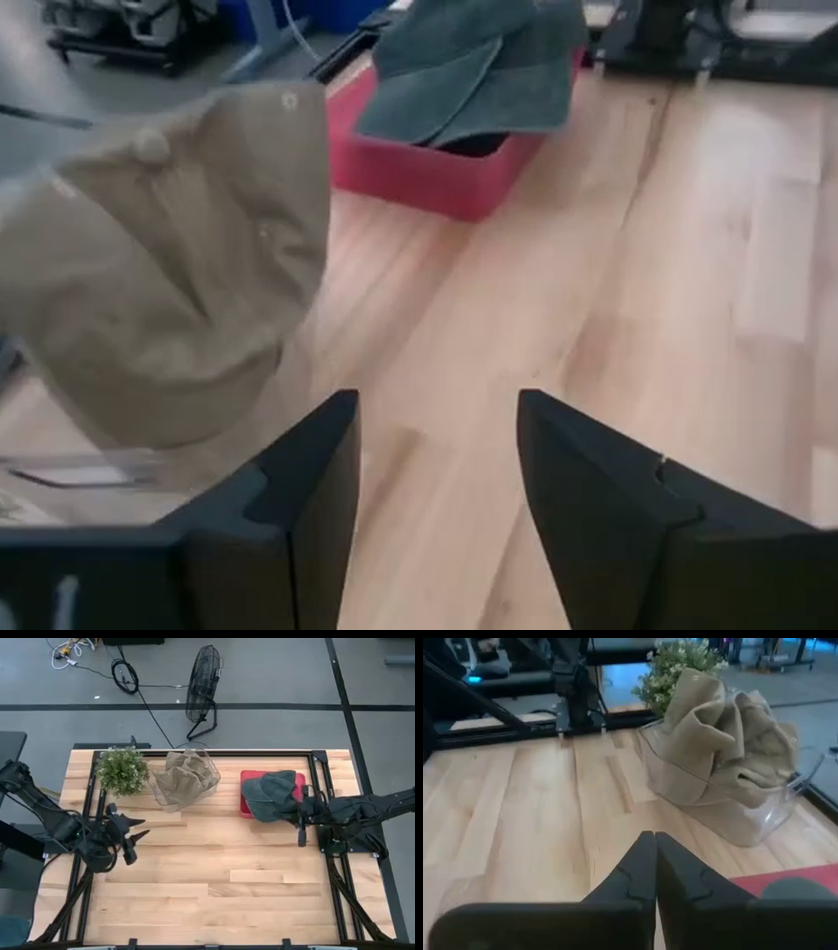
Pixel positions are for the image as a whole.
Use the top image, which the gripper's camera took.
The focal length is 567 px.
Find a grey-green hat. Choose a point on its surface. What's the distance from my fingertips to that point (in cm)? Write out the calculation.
Where the fingertips would meet: at (442, 419), depth ≈ 11.0 cm
Grey-green hat: at (474, 61), depth ≈ 49.2 cm
Ahead = object depth − fingertip depth = 49.2 − 11.0 = 38.2 cm
Right of the fingertips ≈ 6.3 cm
Down from the fingertips ≈ -24.5 cm
Distance = √(ahead² + right² + down²) = √(38.2² + 6.3² + (-24.5)²) = 45.8 cm
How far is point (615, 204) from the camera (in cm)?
49.4
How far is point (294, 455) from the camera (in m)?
0.077
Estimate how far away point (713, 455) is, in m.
0.333
